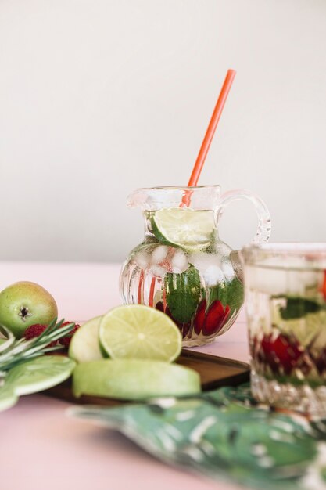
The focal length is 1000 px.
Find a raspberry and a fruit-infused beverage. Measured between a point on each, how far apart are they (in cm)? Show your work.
Raspberry: at (37, 333), depth ≈ 67.3 cm
Fruit-infused beverage: at (186, 261), depth ≈ 70.5 cm
Difference across the image ≈ 11.2 cm
Depth difference = 70.5 - 67.3 = 3.2 cm
Distance = √(difference across the image² + depth difference²) = √(11.2² + 3.2²) = 11.6 cm
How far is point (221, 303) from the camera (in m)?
0.707
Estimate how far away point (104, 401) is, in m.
0.539
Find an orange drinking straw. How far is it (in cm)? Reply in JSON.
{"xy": [211, 127], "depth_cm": 73.7}
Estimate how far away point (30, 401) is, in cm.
57.3
